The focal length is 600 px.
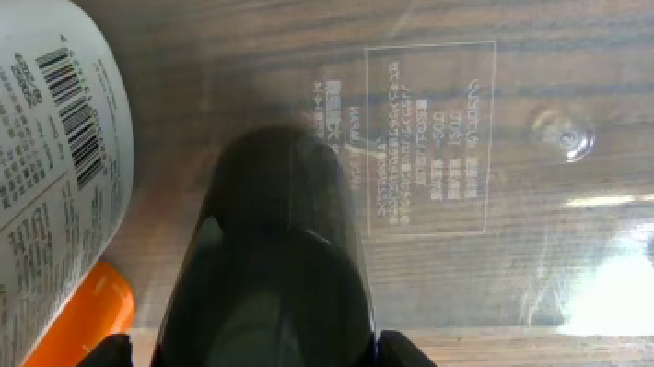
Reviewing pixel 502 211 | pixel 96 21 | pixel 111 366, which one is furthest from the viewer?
pixel 502 211

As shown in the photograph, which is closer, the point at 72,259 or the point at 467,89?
the point at 72,259

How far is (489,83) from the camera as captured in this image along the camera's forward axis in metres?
0.14

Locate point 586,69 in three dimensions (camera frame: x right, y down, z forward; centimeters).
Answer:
(6.0, -2.7, 14.4)

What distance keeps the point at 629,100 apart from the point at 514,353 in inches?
2.92

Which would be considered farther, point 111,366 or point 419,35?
point 419,35

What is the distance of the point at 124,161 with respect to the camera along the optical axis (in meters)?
0.13

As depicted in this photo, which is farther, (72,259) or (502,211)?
(502,211)

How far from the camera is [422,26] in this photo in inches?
5.50

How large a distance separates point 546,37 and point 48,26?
0.11m

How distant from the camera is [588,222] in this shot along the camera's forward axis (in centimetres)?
15.9

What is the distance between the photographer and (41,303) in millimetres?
96

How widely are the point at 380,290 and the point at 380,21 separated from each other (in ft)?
0.24

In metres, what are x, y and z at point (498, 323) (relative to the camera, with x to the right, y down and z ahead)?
(0.046, 0.038, 0.171)

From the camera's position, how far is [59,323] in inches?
5.48

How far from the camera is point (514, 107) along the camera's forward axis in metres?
0.15

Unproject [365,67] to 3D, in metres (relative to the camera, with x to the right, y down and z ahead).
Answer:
(0.009, -0.028, 0.143)

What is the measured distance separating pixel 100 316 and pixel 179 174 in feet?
0.14

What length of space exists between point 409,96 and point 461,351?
0.07 metres

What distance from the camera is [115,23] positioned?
13.7 cm

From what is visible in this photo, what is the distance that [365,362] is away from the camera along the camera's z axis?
8.5 cm

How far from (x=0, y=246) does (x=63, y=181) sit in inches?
0.87

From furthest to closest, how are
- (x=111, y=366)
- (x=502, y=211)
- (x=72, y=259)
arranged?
(x=502, y=211) > (x=72, y=259) > (x=111, y=366)
